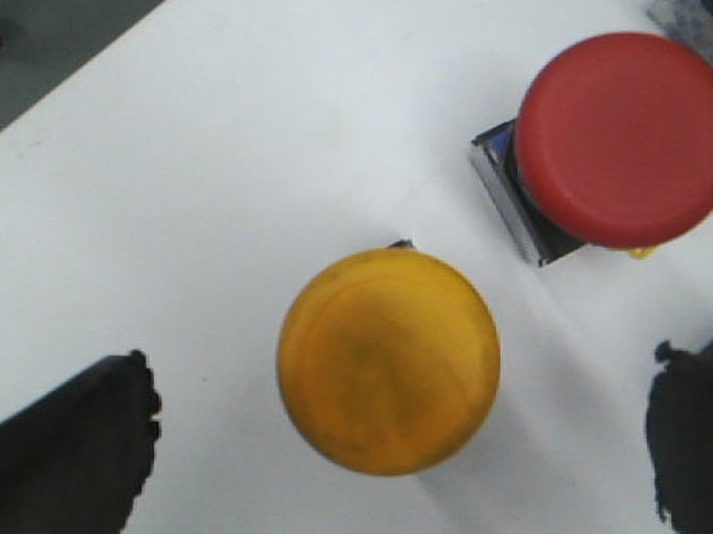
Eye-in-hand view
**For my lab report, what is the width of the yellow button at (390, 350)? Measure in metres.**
Something like 0.038 metres.

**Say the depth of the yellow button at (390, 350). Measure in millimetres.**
It's about 127 millimetres away.

